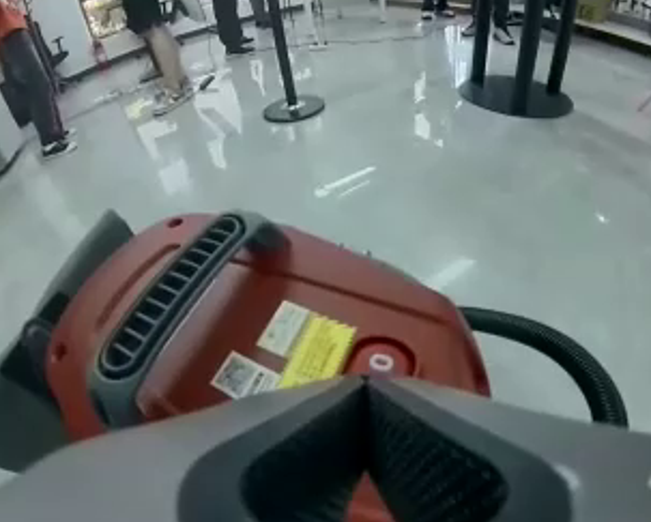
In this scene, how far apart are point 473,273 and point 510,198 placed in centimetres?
28.7

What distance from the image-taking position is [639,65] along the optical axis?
1461 millimetres

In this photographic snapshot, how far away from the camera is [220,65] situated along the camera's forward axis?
2.236 m

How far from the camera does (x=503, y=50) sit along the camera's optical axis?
5.675 ft

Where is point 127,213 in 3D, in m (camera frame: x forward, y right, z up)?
(0.993, -0.646, 0.143)

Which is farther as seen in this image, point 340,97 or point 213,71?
point 213,71

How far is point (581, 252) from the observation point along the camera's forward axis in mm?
595

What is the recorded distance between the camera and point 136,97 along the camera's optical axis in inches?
80.22

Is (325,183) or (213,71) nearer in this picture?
(325,183)

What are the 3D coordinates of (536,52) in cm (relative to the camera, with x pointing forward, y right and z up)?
(86.1, 72.6, 73.5)

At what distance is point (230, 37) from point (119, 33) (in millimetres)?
2479

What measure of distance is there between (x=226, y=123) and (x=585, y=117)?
5.057 feet

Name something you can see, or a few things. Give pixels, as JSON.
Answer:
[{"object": "switch", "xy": [381, 366]}]

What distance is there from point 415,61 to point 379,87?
0.506 m

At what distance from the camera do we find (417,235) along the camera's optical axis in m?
0.721

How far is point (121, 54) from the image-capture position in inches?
141.02

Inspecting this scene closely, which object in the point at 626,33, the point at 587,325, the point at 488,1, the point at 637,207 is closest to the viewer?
the point at 587,325

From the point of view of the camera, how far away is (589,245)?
23.62 inches
